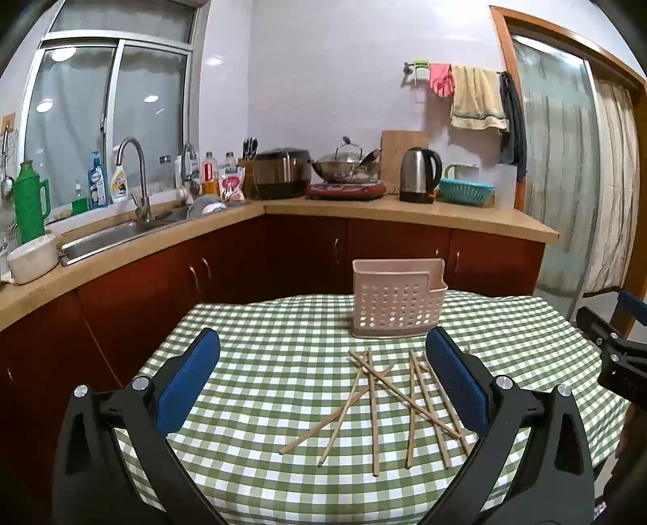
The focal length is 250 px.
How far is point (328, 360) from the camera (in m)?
0.42
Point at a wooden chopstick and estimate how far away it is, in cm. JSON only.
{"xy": [392, 387], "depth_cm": 34.2}
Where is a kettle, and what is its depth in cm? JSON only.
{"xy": [419, 177], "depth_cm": 90.2}
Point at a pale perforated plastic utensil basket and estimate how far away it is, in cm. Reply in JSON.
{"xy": [398, 294], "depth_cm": 43.4}
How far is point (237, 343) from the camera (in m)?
0.46
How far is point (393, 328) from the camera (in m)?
0.46
